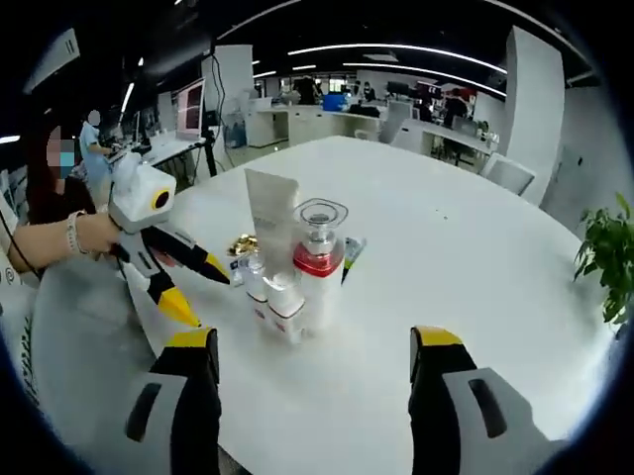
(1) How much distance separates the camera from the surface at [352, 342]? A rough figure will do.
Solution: approximately 0.23 meters
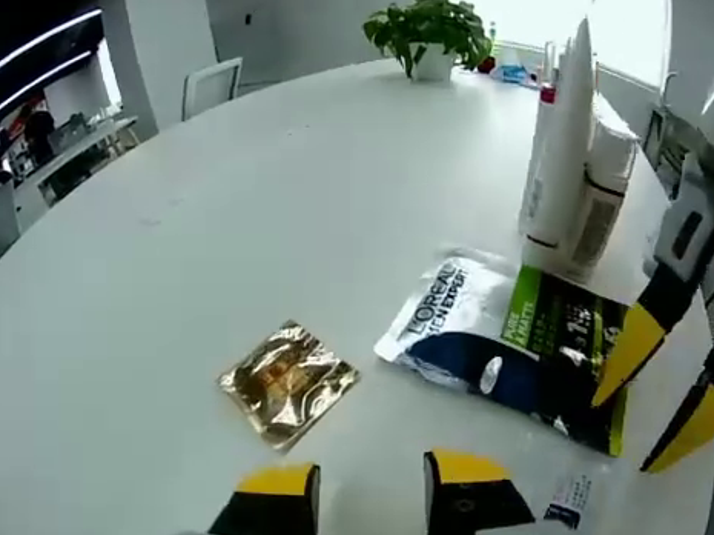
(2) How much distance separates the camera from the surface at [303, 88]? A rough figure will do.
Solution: approximately 0.88 meters
